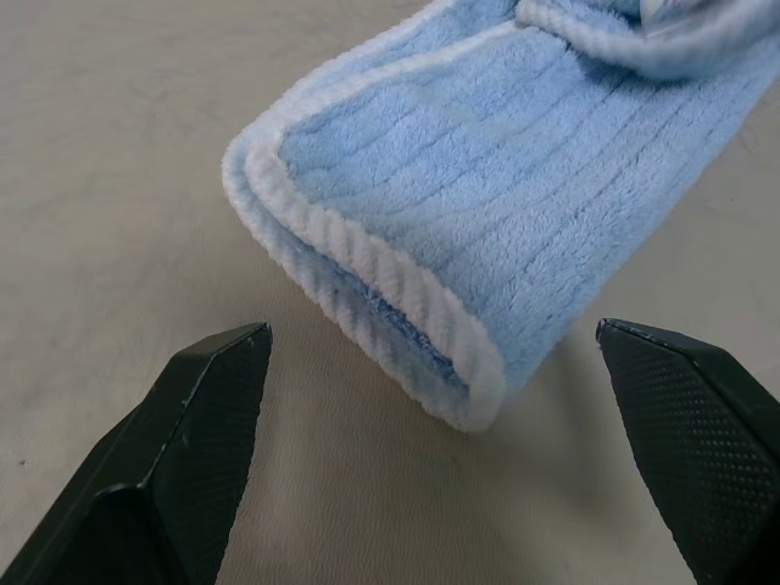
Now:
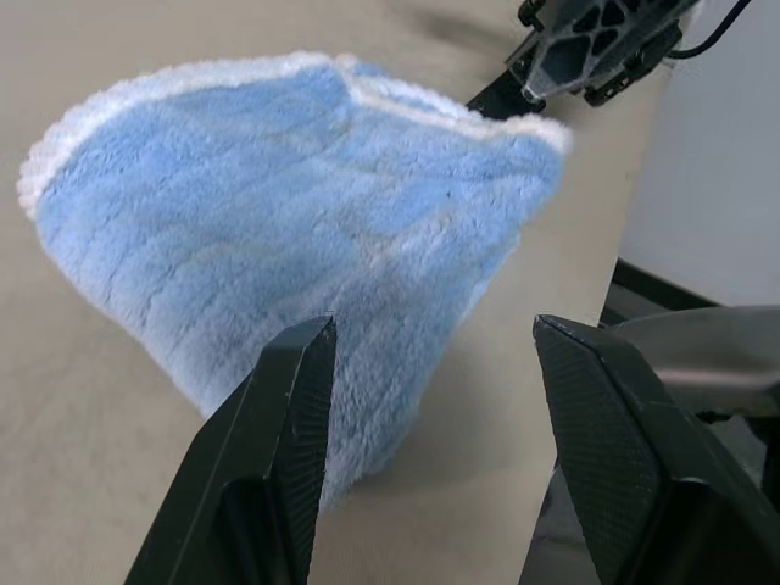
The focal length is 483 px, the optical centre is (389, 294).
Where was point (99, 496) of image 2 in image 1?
hidden
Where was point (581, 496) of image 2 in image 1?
on the gripper
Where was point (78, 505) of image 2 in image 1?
hidden
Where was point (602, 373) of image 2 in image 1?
on the gripper
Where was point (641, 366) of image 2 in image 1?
on the gripper
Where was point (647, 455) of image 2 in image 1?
on the gripper
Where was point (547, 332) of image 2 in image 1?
on the gripper
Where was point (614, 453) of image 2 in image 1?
on the gripper
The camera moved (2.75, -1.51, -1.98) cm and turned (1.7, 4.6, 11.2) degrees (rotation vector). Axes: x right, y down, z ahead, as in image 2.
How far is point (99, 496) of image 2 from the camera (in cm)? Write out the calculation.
Same point in image 1: hidden, so can't triangulate
Depth by eye ≈ 13.7 cm
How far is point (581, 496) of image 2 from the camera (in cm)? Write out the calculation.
Same point in image 1: it moves with the camera, so can't triangulate
Depth by eye ≈ 8.0 cm
